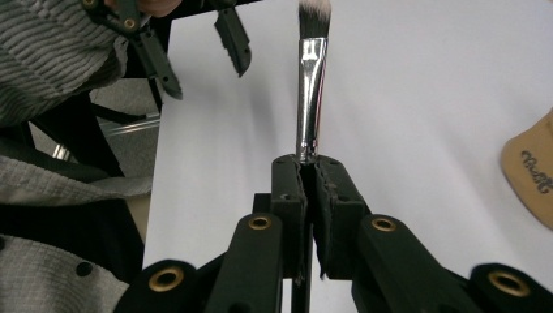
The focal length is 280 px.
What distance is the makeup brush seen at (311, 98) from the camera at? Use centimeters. ~9.0 cm.
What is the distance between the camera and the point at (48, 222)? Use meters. ~0.315 m.
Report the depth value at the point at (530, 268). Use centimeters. ~19.1 cm.
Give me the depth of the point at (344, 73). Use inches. ~13.2 in.
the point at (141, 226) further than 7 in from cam Yes.
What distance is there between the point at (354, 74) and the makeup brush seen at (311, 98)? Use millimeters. ~267 mm.
